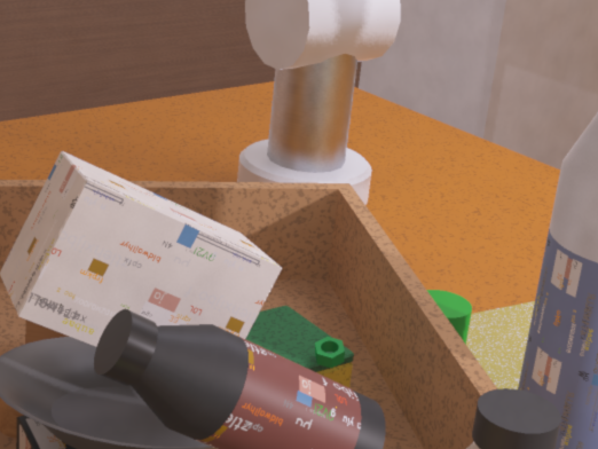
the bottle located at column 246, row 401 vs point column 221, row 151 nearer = The bottle located at column 246, row 401.
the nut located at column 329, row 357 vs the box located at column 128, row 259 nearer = The box.
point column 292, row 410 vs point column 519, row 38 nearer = Point column 292, row 410.
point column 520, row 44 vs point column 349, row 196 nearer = Point column 349, row 196.
